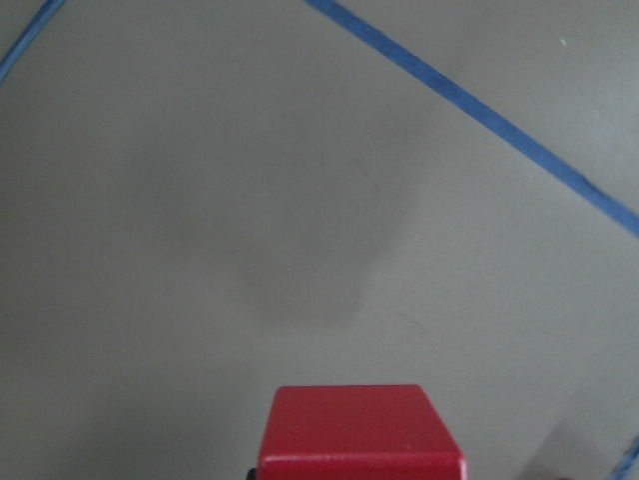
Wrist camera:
Looking through the camera, the point at (531, 308) is about 10.1 inches away.
The camera sees the point at (429, 202) at a depth of 10.1 inches.
The camera is separated from the point at (231, 151) by 10.1 inches.
The point at (378, 316) appears at a camera distance of 10.0 inches.
The picture puts the point at (445, 156) at a depth of 10.2 inches.
The 3D distance between the point at (378, 316) and the point at (445, 156) comes to 3.8 inches.
